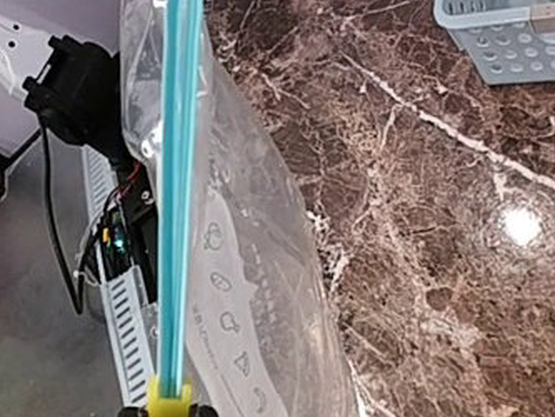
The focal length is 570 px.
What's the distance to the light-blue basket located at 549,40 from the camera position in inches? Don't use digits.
twelve inches
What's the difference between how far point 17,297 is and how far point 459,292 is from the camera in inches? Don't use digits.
ten inches
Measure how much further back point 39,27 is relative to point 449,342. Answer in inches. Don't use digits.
thirteen inches
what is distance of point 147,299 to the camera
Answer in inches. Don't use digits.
nineteen inches
